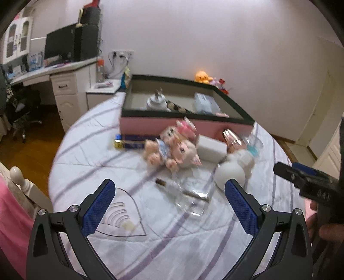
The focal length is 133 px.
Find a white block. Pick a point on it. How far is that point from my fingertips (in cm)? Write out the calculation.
Where the fingertips would meet: at (168, 176), depth ≈ 13.1 cm
White block: at (212, 148), depth ≈ 19.5 cm
Ahead = object depth − fingertip depth = 19.5 − 13.1 = 6.4 cm
Right of the fingertips ≈ 6.5 cm
Down from the fingertips ≈ -2.5 cm
Straight-line distance = √(ahead² + right² + down²) = √(6.4² + 6.5² + (-2.5)²) = 9.5 cm
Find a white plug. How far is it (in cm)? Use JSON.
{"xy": [157, 101], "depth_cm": 23.1}
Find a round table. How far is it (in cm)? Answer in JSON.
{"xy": [150, 247], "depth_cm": 10.1}
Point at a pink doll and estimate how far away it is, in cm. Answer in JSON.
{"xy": [172, 151], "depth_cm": 18.2}
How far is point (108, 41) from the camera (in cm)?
101.1
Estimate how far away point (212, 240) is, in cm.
11.3
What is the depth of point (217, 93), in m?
0.393
